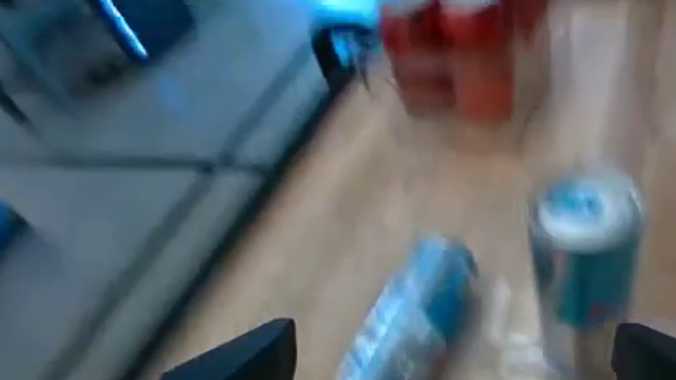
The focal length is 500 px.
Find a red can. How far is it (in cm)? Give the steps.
Pixel: (474, 9)
Endpoints: (452, 54), (511, 46)
Apparent size = sqrt((511 - 452)^2 + (54 - 46)^2) = 60 px
Physical size: about 5.3 cm
Distance from the camera = focal length * physical size / apparent size = 500 * 5.3 / 60 = 44.2 cm
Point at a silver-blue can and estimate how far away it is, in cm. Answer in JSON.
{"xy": [393, 362], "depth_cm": 30.5}
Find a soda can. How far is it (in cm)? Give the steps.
Pixel: (586, 219)
Endpoints: (535, 277), (632, 277)
Apparent size = 632 - 535 = 97 px
Physical size: about 4.6 cm
Distance from the camera = focal length * physical size / apparent size = 500 * 4.6 / 97 = 23.7 cm
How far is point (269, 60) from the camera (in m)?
2.783
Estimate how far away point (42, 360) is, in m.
1.751
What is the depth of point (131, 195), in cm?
228.3
